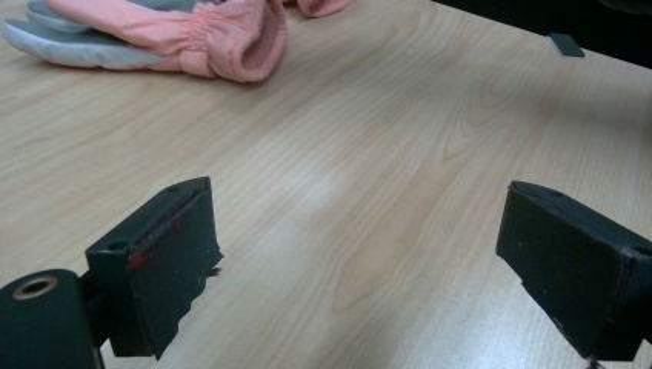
- i need the depth for the pink cuff seen at x=231, y=46
Report lengths in mm. Tell me briefly.
- It's 235mm away.
- Distance, the spot at pixel x=382, y=177 to the spot at pixel x=457, y=168? Report lengths in mm. Tell me briefly.
- Looks like 52mm.
